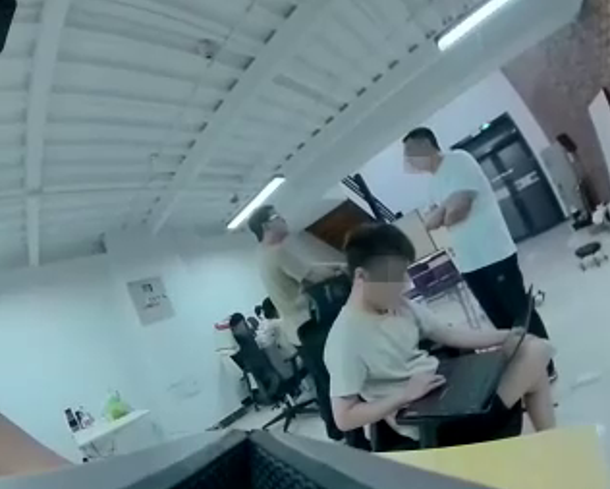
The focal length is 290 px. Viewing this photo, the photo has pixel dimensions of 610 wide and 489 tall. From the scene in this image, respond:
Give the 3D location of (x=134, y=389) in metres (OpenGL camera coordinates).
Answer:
(-1.914, -1.630, -2.670)

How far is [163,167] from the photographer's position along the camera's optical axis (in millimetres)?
2861

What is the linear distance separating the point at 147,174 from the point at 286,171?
200.0 centimetres

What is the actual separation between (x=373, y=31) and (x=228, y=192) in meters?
2.694

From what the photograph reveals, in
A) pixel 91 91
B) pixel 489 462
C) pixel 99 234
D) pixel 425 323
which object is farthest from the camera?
pixel 99 234

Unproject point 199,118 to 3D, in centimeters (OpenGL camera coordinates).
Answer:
(-93.4, 119.6, -254.1)

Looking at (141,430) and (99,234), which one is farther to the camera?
(99,234)

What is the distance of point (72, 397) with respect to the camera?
218.1cm

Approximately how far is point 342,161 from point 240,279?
2.369 m

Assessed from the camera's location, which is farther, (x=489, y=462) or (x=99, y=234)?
(x=99, y=234)

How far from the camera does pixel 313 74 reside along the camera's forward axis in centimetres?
272.8

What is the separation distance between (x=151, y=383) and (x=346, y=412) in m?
2.962

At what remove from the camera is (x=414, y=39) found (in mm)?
2785

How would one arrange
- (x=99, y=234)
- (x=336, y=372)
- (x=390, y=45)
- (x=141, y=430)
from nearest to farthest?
(x=336, y=372) < (x=141, y=430) < (x=390, y=45) < (x=99, y=234)

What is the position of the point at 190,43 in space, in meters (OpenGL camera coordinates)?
(-0.730, 1.433, -1.771)

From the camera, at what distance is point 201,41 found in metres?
1.814

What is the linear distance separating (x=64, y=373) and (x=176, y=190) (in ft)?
8.007

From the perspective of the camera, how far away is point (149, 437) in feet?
7.265

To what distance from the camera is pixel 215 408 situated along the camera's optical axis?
10.500 ft

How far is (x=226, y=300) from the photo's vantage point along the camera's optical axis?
4.138m

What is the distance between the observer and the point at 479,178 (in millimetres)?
1608

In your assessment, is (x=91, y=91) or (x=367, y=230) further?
(x=91, y=91)

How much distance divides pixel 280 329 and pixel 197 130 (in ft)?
6.878
